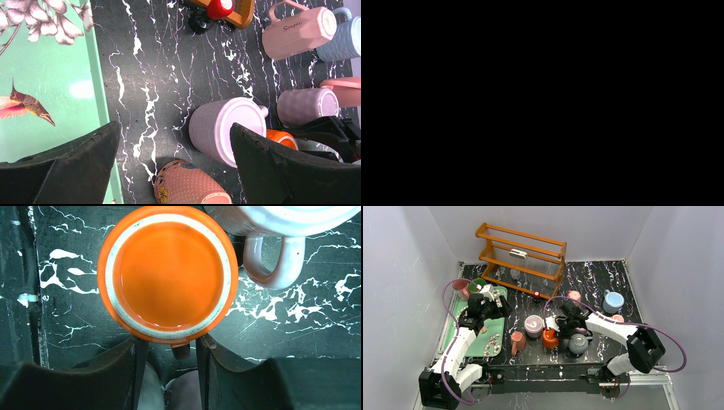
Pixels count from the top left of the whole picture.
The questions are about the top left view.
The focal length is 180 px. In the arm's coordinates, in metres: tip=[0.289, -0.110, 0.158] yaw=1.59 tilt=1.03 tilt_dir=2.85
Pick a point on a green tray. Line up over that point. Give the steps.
Green tray: pixel (50, 76)
Where the gripper would land: (131, 121)
Error right in the image: about -0.105 m
Error up in the image: about 0.057 m
Image right, in the arm's axes = (cos(yaw), sin(yaw)) = (cos(1.59), sin(1.59)) = (-0.019, 1.000)
Image up, in the arm's axes = (-sin(yaw), cos(yaw)) = (-1.000, -0.019)
Move = error right * image right + error up * image up = -0.105 * (-0.019, 1.000) + 0.057 * (-1.000, -0.019) = (-0.055, -0.106) m
Target = tip + move = (0.289, -0.110) + (-0.055, -0.106) = (0.234, -0.216) m
Length of the move = sqrt((-0.055)^2 + (-0.106)^2) = 0.119 m
Already lined up (within 0.02 m)? 0.119 >= 0.02, so no
